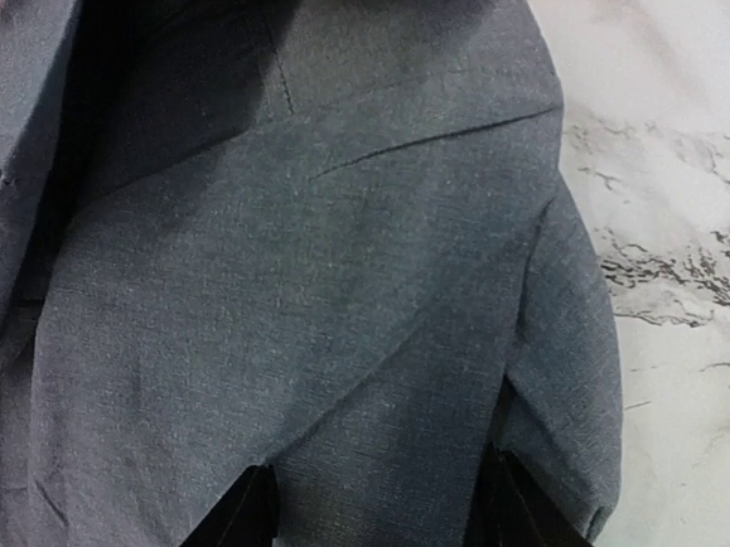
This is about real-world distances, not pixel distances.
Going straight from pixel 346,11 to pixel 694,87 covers 112 mm.
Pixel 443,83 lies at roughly 104 mm from the camera.
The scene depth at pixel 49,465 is 112 mm.
